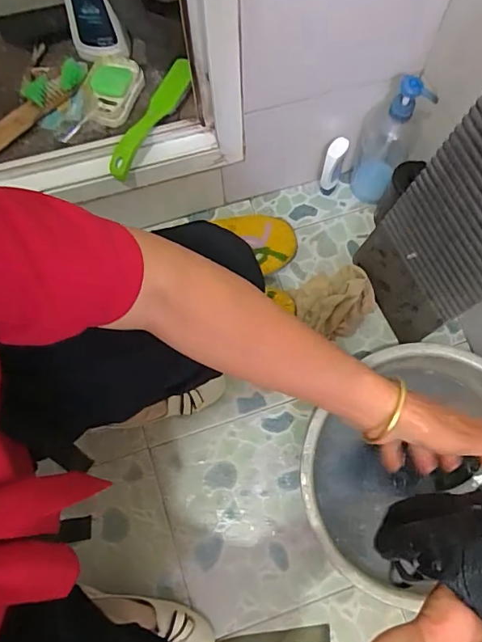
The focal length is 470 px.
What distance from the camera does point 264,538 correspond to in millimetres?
727

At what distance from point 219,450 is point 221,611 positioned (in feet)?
0.772

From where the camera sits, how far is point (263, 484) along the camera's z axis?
2.471 feet

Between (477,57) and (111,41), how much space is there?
0.565m

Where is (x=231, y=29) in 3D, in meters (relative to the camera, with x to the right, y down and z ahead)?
(-0.009, -0.355, 0.585)

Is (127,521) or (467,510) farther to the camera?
(127,521)

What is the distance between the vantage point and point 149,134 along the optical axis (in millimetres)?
759

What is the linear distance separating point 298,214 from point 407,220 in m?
0.262

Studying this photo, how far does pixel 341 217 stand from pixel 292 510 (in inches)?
20.92

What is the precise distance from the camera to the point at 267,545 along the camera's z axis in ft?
2.377

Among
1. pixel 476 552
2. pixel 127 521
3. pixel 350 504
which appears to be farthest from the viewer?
pixel 127 521

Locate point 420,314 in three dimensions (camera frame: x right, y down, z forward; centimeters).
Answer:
(28.5, -1.0, 72.8)

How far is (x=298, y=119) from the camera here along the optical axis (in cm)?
78.9

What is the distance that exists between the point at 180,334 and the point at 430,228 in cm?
45.0

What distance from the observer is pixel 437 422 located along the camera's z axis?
1.190ft

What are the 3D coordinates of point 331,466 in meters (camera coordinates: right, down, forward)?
(0.139, 0.220, 0.697)

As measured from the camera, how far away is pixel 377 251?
0.778 metres

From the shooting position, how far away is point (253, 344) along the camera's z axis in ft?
1.172

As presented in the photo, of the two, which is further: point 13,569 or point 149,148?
point 149,148

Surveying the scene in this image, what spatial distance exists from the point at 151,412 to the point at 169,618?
288mm

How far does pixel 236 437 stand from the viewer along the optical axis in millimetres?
778

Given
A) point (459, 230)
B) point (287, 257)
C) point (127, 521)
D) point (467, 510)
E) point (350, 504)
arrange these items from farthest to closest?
point (287, 257)
point (127, 521)
point (350, 504)
point (459, 230)
point (467, 510)

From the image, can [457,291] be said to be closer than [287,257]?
Yes
